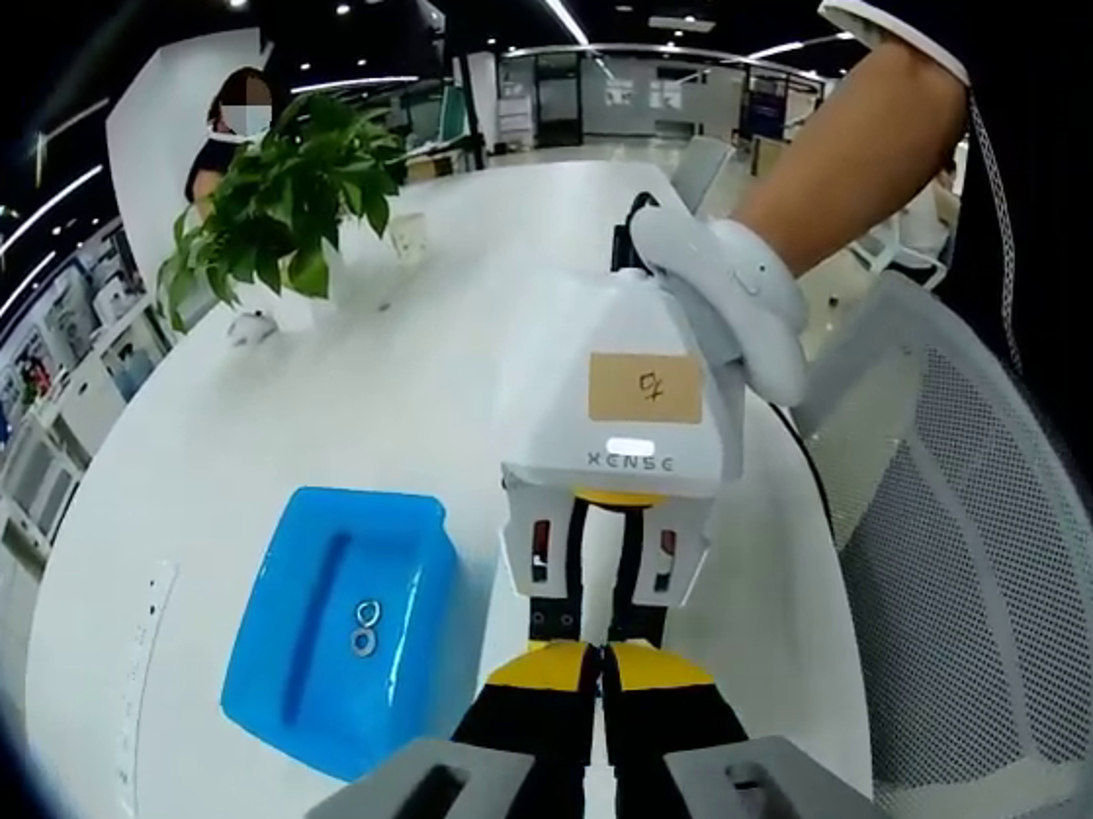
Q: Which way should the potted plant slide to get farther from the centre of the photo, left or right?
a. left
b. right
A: a. left
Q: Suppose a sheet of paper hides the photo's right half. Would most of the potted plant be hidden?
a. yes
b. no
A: b. no
